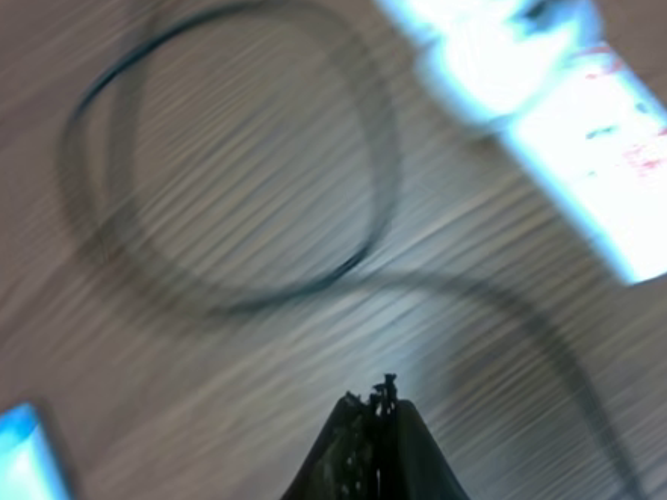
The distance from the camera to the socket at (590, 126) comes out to 227 millimeters.
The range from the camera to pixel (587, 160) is 228 millimeters.
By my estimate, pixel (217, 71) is 305 millimeters from the camera.
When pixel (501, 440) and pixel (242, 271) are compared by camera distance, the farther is pixel (242, 271).
